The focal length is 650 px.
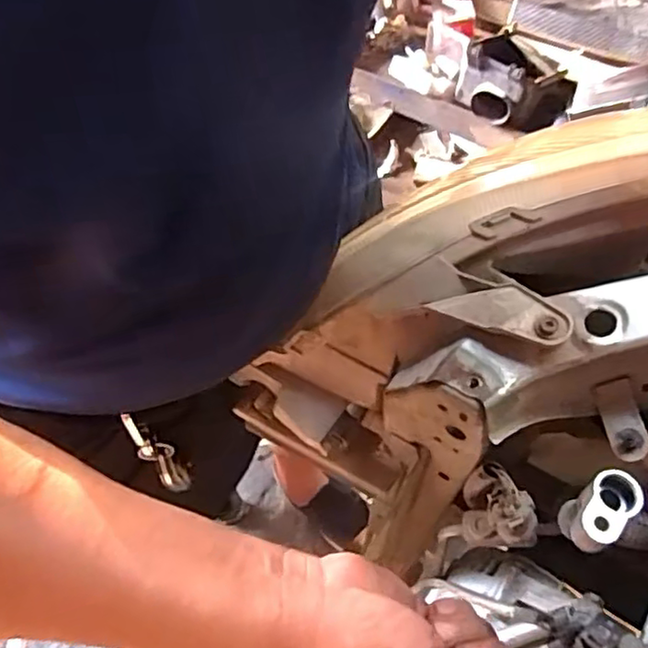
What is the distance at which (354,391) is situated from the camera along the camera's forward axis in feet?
1.64

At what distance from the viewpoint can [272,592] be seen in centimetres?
29.2

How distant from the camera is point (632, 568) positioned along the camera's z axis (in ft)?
1.66

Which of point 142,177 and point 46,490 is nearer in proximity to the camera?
point 142,177

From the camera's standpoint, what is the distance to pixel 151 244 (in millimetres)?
296

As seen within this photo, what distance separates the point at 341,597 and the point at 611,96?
4.072 ft

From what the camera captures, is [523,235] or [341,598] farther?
[523,235]

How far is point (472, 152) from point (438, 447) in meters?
1.54

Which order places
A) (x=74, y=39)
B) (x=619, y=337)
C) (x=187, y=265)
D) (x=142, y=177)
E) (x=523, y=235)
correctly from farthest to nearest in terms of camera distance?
(x=523, y=235)
(x=619, y=337)
(x=187, y=265)
(x=142, y=177)
(x=74, y=39)

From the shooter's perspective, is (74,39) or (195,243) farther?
(195,243)

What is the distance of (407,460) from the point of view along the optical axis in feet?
1.55

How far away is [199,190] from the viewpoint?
0.901ft

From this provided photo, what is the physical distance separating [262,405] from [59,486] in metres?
0.25

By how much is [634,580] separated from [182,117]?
1.600 feet

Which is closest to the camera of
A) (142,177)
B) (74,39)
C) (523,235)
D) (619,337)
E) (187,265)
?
(74,39)

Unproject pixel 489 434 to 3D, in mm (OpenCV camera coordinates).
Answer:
(100, 67, 377)

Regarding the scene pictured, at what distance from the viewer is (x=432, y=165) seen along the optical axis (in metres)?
1.87

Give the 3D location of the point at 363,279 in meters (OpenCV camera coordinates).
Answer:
(0.029, -0.029, 0.456)

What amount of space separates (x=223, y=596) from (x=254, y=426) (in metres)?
0.26

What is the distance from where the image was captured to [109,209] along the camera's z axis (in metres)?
0.27

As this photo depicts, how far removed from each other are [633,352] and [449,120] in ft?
3.81

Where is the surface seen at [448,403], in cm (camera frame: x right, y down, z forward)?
(7.5, 4.8, 37.7)

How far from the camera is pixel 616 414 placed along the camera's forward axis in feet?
1.23
